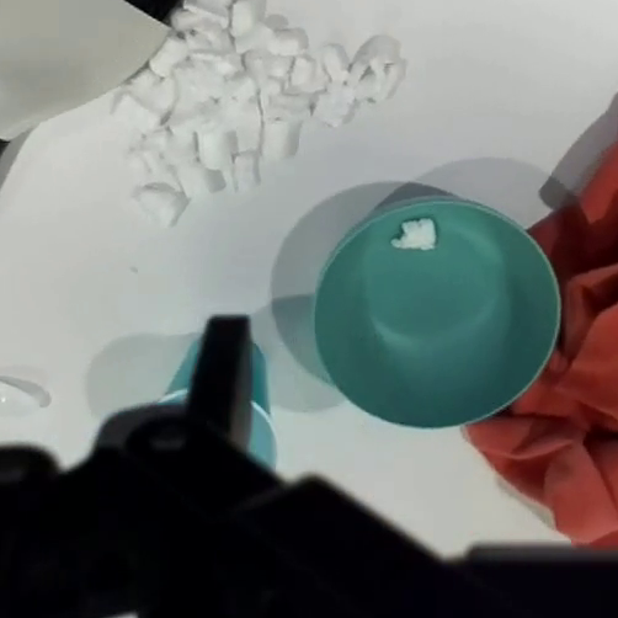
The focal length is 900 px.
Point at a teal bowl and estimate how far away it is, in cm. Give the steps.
Location: (438, 320)
Edge pixels: (313, 312), (559, 312)
Apparent span = 559 - 313 = 246 px
Physical span ~ 17.3 cm
Depth = focal length * physical span / apparent span = 900 * 17.3 / 246 = 63.3 cm
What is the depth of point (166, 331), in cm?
70.8
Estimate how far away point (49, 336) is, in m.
0.71
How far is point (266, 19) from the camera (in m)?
0.62
